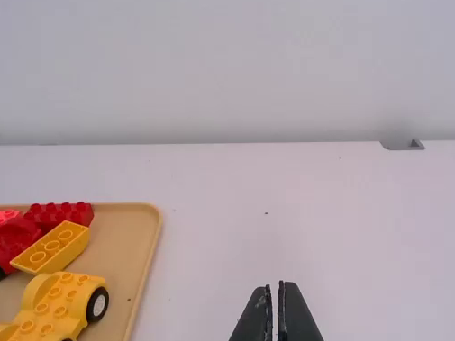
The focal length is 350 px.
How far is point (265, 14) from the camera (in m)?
0.485
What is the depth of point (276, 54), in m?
0.515
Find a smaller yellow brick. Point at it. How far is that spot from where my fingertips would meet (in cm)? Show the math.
Where the fingertips would meet: at (266, 305), depth: about 9.5 cm
Smaller yellow brick: at (54, 246), depth: about 33.3 cm
Ahead = object depth - fingertip depth = 33.3 - 9.5 = 23.8 cm
Right of the fingertips: about -20.1 cm
Down from the fingertips: about 3.1 cm
Total distance = sqrt(ahead^2 + right^2 + down^2) = sqrt(23.8^2 + (-20.1)^2 + 3.1^2) = 31.3 cm
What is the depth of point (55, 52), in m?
0.497
